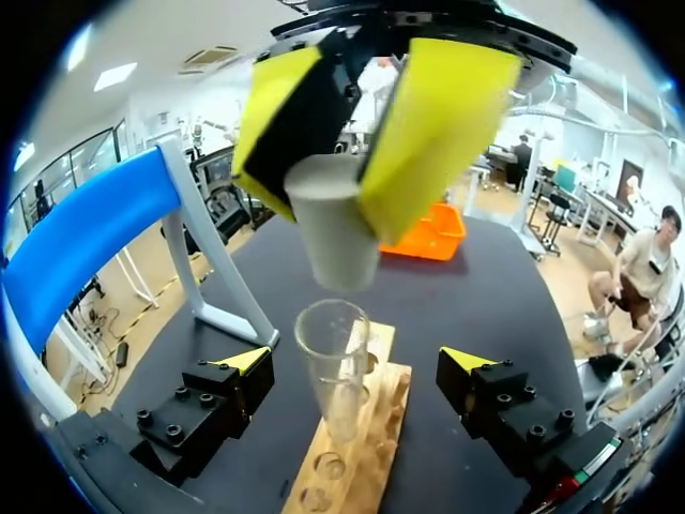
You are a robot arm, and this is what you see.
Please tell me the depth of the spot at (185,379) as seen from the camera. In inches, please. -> Roughly 2.8 inches.
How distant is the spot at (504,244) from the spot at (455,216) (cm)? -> Somewhere around 17.7 centimeters.
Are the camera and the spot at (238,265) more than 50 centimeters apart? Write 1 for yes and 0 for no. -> 0
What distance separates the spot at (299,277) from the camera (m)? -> The camera is 0.391 meters from the spot at (299,277).
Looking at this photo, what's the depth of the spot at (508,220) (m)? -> Estimated at 2.126 meters.
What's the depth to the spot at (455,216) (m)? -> 0.451 meters from the camera.
